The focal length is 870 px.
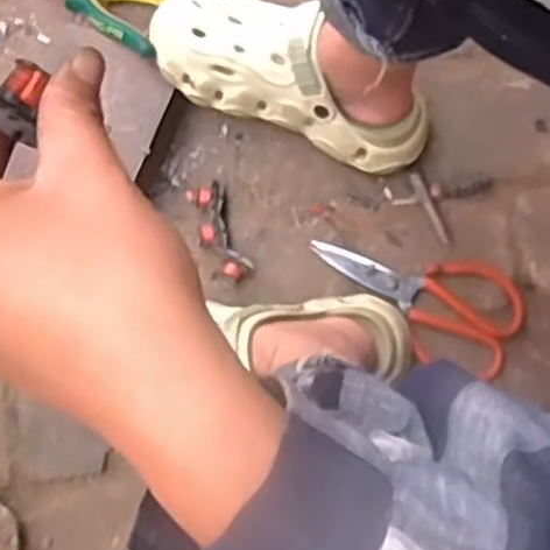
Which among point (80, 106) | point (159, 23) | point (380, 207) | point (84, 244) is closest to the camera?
point (84, 244)

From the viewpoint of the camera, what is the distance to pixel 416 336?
804 millimetres

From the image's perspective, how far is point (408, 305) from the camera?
2.640ft

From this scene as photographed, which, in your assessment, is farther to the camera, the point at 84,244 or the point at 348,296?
the point at 348,296

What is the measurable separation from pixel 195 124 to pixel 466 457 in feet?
1.84

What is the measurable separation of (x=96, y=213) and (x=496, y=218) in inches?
24.82

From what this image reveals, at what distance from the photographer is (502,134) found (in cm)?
80.4

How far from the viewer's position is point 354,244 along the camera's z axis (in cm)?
82.1

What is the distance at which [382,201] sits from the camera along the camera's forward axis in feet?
2.68

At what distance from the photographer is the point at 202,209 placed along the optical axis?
0.80 m

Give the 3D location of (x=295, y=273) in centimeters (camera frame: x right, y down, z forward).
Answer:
(1.9, -0.3, 81.3)

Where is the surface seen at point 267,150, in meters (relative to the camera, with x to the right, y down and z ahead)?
(-0.007, -0.119, 0.825)

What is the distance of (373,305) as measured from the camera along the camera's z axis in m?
0.78

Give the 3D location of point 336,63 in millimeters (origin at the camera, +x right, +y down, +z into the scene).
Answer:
(52, -179, 722)

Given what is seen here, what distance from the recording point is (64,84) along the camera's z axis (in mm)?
272

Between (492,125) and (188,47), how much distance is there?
0.958 ft

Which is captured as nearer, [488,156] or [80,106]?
[80,106]

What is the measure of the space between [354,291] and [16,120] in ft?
1.82

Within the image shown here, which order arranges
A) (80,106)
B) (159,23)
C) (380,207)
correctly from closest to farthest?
(80,106) → (159,23) → (380,207)

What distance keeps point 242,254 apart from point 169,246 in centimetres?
55.7

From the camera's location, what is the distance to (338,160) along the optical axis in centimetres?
81.6

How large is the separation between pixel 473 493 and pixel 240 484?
2.88 inches
